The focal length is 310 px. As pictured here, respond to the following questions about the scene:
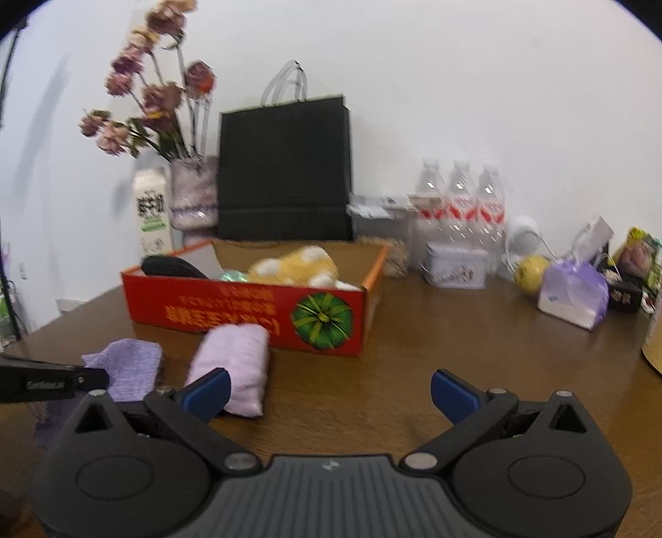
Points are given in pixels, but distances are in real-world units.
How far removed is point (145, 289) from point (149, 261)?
0.04 meters

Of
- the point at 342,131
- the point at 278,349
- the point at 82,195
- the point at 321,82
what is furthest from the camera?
the point at 82,195

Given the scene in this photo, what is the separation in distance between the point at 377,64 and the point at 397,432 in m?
0.65

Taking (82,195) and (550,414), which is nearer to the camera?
(550,414)

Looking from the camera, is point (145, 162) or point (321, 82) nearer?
point (321, 82)

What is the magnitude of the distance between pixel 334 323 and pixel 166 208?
1.552ft

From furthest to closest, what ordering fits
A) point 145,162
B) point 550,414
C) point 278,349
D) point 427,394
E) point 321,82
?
1. point 145,162
2. point 321,82
3. point 278,349
4. point 427,394
5. point 550,414

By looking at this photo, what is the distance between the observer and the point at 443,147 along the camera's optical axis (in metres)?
0.53

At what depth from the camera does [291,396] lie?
0.783ft

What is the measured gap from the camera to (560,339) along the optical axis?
1.006ft

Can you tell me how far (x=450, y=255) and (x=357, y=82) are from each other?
1.311ft

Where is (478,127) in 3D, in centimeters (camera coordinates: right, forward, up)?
(29.4, 50.0, 34.6)

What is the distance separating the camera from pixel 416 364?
0.28 m

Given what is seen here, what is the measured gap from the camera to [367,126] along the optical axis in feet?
1.79

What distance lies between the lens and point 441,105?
50.1cm

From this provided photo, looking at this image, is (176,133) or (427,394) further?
(176,133)

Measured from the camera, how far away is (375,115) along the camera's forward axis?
0.54 m

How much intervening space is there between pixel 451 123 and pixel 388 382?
53.0 cm

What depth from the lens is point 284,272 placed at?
30.8 cm

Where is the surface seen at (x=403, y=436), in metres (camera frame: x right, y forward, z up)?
(0.049, 0.194, -0.095)

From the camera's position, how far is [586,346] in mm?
284

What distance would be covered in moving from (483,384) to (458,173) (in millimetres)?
448

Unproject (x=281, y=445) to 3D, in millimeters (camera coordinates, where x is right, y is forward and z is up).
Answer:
(-34, 188, -98)
